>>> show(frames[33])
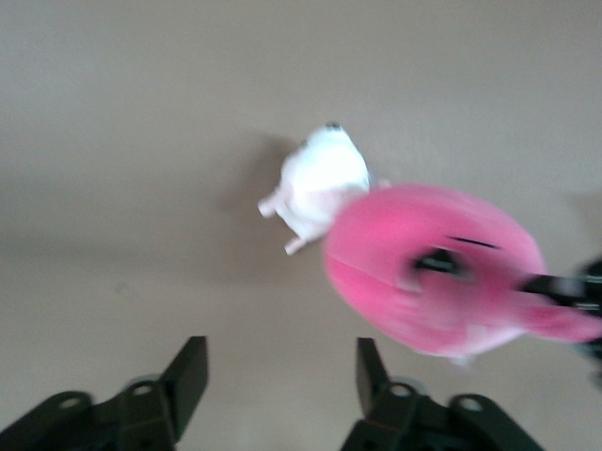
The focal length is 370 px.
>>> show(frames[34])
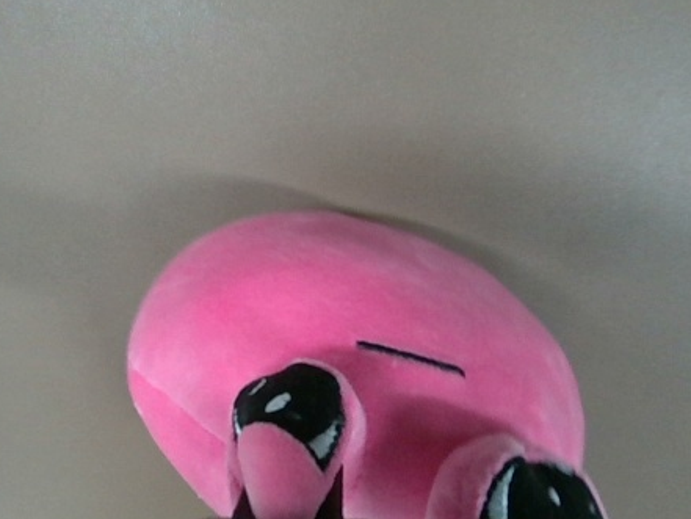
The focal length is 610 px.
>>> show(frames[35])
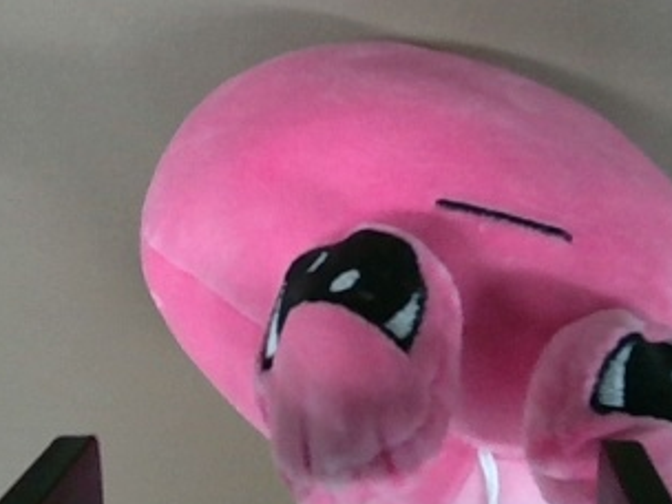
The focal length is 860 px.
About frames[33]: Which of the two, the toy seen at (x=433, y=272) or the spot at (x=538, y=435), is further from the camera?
The spot at (x=538, y=435)

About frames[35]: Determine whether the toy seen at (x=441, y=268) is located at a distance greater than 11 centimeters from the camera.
Yes

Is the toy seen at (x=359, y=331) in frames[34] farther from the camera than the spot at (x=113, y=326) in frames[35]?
No

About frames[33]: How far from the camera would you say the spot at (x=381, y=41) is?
~53.9 centimeters

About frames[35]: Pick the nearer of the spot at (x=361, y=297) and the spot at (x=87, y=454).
The spot at (x=87, y=454)

